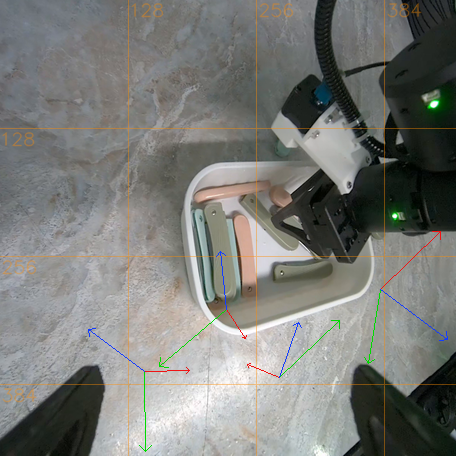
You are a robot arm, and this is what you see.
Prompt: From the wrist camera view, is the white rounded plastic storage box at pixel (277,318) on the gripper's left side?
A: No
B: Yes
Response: A

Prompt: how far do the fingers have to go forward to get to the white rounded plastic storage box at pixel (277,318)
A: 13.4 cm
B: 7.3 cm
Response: A

